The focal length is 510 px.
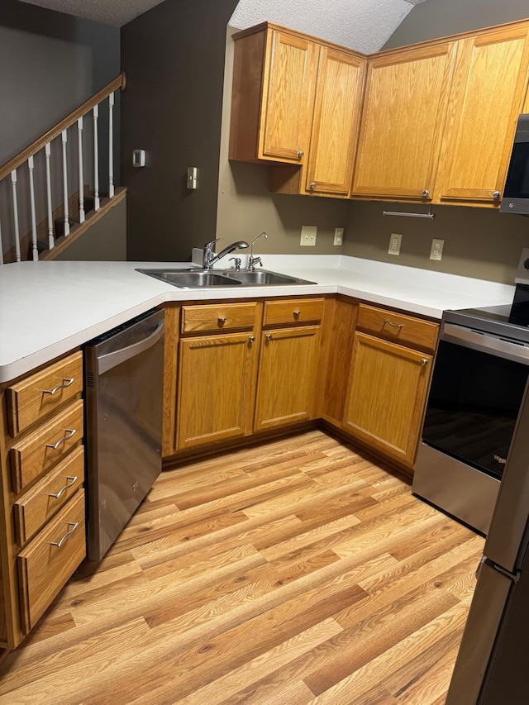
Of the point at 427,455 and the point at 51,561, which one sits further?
the point at 427,455

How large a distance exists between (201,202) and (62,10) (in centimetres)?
199

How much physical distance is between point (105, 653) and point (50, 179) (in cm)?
378

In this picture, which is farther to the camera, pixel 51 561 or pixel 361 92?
pixel 361 92

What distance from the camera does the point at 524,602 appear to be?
2.54ft

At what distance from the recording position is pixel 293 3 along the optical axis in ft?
8.57

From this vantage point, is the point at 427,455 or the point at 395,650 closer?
the point at 395,650

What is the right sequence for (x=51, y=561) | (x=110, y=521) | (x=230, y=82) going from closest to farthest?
(x=51, y=561) → (x=110, y=521) → (x=230, y=82)

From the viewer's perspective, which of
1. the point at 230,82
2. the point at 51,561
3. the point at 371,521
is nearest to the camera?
the point at 51,561

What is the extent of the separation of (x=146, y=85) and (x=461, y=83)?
2.04m

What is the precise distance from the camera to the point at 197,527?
2.08 m

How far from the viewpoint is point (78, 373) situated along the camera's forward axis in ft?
4.98

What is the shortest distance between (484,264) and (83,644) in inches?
95.8

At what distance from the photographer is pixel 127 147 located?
12.1 feet

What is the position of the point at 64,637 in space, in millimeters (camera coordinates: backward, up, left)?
(-1527, -853, 597)

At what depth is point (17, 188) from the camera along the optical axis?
414 cm

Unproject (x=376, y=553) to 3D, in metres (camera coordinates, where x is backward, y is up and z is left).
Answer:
(-2.01, -0.79, -0.44)

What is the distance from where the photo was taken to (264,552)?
6.45ft

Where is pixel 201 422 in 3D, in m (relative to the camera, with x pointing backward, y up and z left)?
(-2.46, -0.34, 0.31)

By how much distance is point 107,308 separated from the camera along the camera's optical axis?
1.70 m

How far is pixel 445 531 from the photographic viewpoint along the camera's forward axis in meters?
2.19

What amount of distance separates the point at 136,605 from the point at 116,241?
2.89 metres

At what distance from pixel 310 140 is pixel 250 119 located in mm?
356
